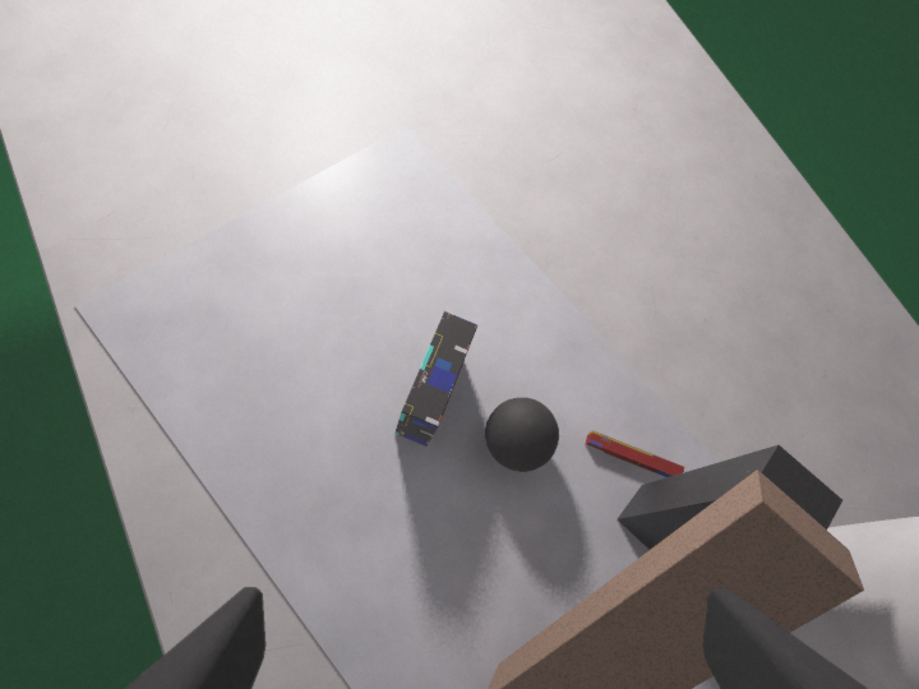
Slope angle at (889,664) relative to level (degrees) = 89
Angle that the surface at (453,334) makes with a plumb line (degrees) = 90
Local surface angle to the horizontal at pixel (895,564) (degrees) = 90
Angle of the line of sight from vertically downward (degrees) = 24
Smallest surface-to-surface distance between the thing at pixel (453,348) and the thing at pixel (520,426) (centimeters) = 4
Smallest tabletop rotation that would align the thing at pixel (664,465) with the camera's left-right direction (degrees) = 19
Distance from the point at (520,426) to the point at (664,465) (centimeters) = 15
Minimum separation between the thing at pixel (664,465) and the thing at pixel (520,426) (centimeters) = 4
